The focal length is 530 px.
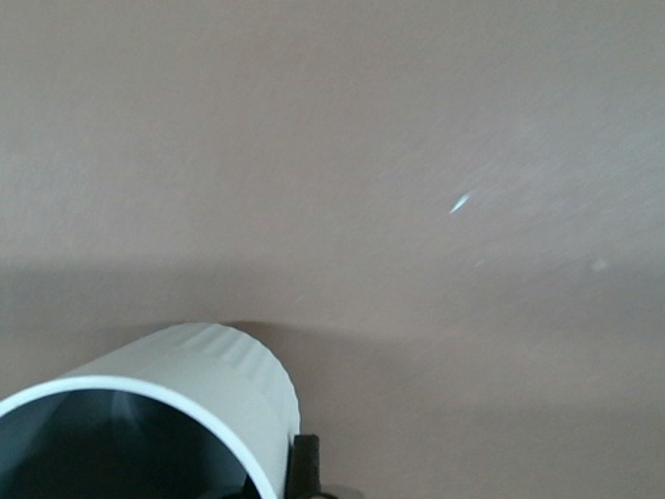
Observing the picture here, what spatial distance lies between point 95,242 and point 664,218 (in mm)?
228

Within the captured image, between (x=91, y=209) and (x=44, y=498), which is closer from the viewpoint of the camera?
(x=44, y=498)

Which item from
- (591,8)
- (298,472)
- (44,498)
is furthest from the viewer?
(591,8)

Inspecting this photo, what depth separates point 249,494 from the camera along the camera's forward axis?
12.0cm

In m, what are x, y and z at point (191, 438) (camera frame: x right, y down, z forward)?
(-0.056, 0.075, 0.202)

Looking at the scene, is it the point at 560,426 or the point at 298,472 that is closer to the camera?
the point at 298,472

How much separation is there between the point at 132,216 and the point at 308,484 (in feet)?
0.437

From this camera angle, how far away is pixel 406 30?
0.207 m

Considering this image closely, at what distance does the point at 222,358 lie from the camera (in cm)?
16.4

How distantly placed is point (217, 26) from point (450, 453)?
0.195m

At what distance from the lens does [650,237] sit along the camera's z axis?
209 mm

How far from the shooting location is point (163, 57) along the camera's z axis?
0.208m

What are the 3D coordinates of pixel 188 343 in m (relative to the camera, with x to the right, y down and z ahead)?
(-0.048, 0.031, 0.173)

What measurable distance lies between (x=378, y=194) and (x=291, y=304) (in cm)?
5.6

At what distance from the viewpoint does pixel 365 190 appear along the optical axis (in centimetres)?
20.9

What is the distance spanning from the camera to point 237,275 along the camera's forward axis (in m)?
0.211

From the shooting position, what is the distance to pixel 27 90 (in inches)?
8.24

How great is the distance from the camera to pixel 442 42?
0.207 m

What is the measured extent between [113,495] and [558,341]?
0.179 m

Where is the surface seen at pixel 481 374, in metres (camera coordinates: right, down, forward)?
(0.060, 0.051, 0.211)

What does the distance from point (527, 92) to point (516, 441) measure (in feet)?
0.458

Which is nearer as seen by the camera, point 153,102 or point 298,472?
point 298,472

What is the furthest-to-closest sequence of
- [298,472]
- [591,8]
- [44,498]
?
[591,8]
[44,498]
[298,472]
